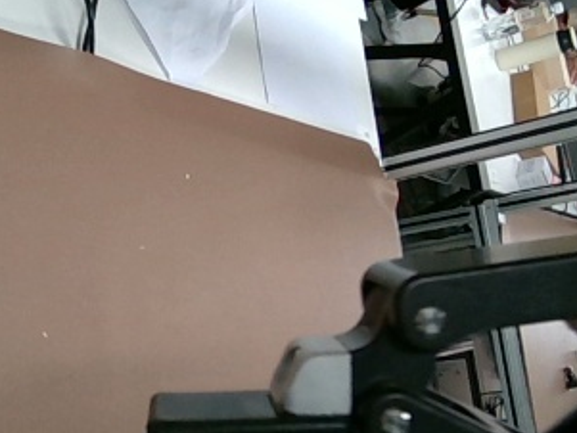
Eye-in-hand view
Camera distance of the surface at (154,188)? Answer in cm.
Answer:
~79.3 cm
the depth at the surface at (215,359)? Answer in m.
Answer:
~0.826 m
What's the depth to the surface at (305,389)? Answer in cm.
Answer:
~15.3 cm
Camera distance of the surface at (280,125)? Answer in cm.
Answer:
~105.4 cm
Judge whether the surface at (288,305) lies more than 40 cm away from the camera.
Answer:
Yes
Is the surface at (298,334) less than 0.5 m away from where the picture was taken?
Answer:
No
